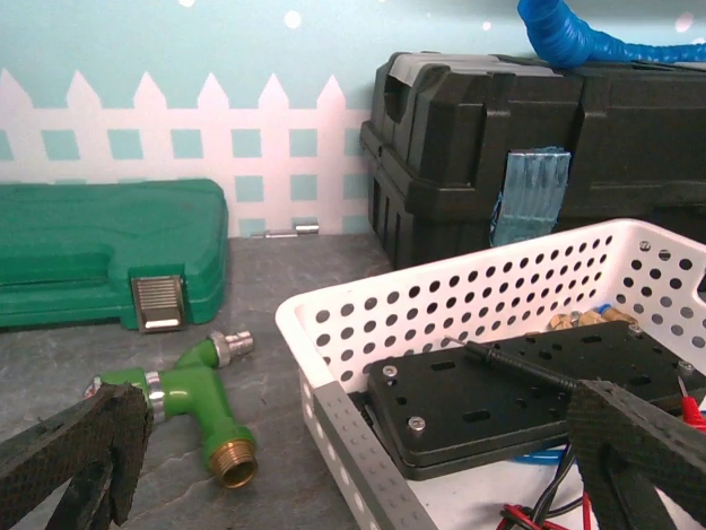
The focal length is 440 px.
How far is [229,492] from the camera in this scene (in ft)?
0.735

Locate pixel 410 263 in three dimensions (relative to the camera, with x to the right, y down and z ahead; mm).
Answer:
(46, -1, 355)

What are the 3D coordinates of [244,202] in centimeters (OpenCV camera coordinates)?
(-12.2, -7.0, 50.1)

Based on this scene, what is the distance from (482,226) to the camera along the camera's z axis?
0.328m

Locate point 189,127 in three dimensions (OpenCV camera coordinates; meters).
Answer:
(-0.168, -0.141, 0.455)

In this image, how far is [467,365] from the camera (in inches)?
10.69

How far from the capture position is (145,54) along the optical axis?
1.372ft

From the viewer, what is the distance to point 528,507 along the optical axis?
0.686 feet

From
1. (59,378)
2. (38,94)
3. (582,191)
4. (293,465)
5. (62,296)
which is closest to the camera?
(293,465)

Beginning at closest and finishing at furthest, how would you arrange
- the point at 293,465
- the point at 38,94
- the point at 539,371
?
1. the point at 293,465
2. the point at 539,371
3. the point at 38,94

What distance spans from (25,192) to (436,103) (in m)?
0.387

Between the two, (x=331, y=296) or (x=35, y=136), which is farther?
(x=35, y=136)

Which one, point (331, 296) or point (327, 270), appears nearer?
point (331, 296)

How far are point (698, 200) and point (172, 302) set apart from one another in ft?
1.418

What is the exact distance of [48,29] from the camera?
1.291ft

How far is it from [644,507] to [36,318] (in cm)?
36.6

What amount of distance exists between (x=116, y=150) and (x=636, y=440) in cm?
49.6

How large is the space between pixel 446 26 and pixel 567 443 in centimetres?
41.6

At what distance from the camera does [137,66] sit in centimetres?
42.1

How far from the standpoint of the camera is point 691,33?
0.514 metres

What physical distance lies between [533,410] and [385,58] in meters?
0.378

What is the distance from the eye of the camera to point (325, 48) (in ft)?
1.477

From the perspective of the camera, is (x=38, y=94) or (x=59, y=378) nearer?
(x=59, y=378)
